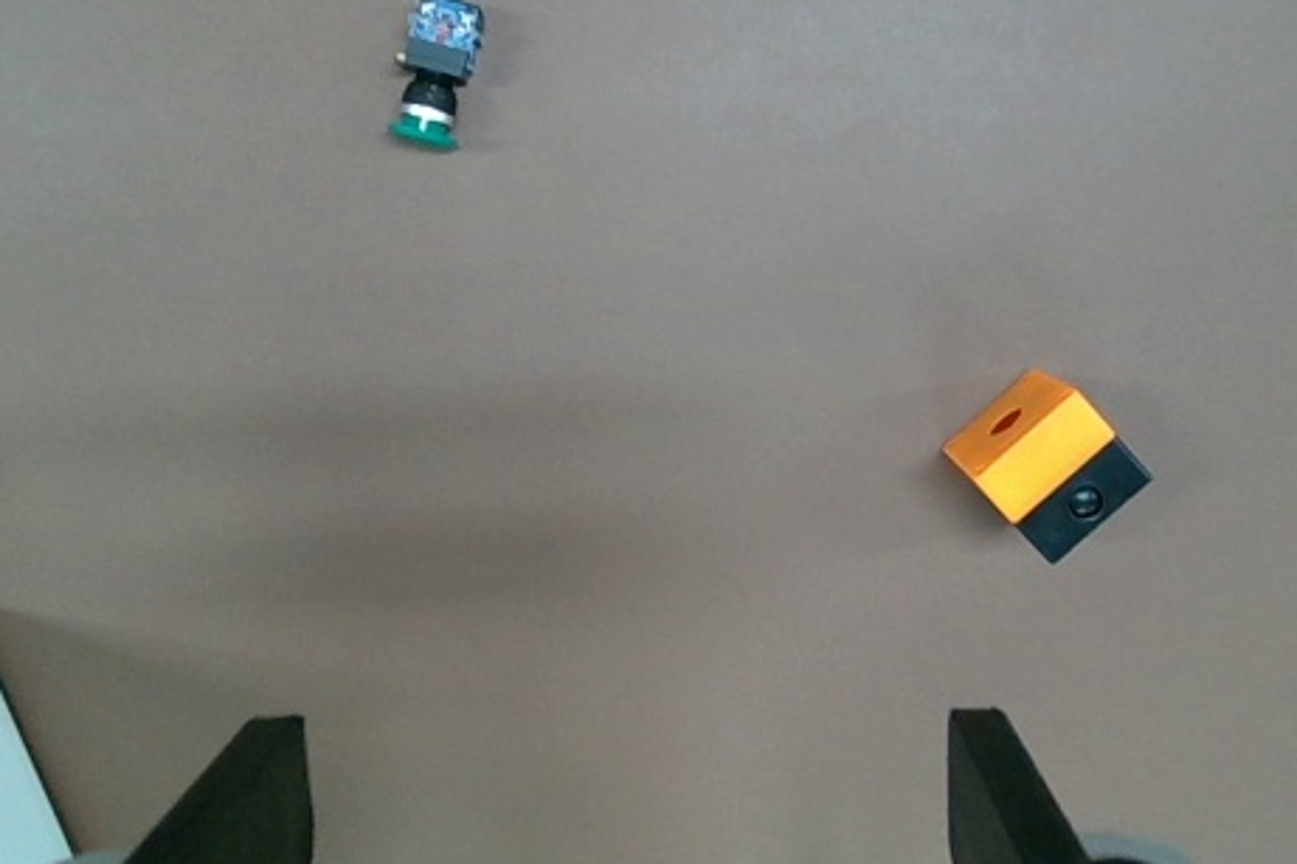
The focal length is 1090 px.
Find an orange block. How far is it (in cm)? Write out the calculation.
Pixel: (1042, 429)
Edges: (978, 486), (1081, 395)
Apparent size = √((1081 − 978)² + (486 − 395)²) = 137 px
Real size ≈ 7.2 cm
Depth = focal length × real size / apparent size = 1090 × 7.2 / 137 = 57.3 cm
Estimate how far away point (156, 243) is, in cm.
62.0
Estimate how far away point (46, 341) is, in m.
0.626
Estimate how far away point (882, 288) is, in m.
0.631
